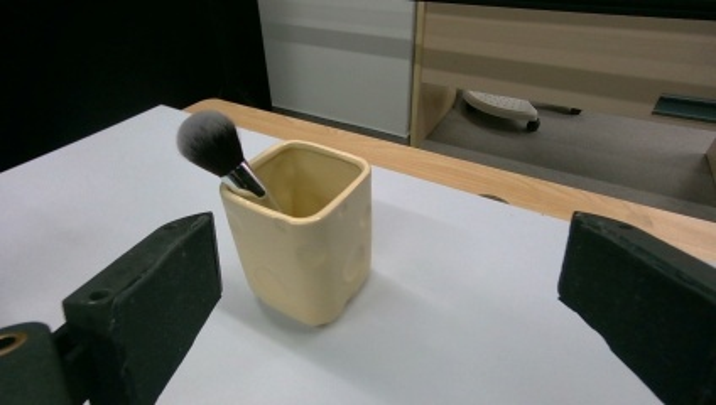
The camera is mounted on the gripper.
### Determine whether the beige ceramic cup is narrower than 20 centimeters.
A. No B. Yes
B

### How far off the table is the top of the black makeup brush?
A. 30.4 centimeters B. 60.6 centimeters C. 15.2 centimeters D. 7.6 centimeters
C

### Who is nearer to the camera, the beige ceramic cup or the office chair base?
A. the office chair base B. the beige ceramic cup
B

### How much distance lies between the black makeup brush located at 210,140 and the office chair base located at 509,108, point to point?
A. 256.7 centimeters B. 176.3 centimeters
B

